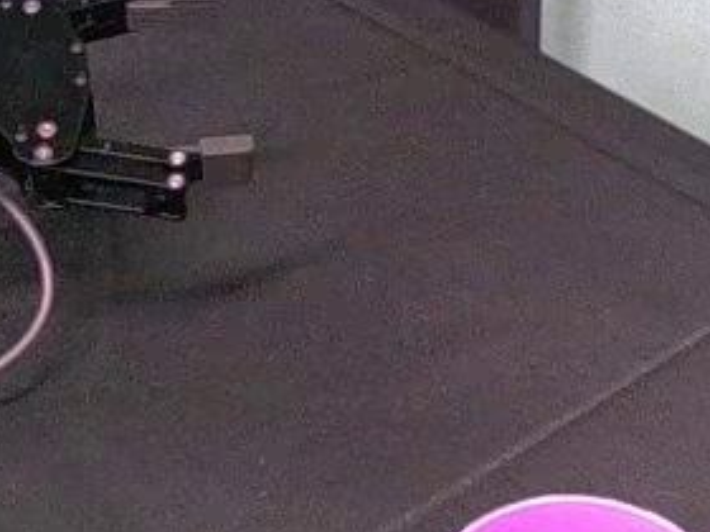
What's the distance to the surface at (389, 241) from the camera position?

45.8 centimeters

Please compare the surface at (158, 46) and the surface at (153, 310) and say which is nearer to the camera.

The surface at (153, 310)

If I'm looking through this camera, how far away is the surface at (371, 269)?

44.3 centimeters

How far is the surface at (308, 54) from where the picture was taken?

61.3 centimeters

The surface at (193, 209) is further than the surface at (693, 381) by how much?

11.1 centimeters

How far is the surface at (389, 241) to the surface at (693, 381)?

15.3 centimeters

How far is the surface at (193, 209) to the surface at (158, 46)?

18.1 centimeters

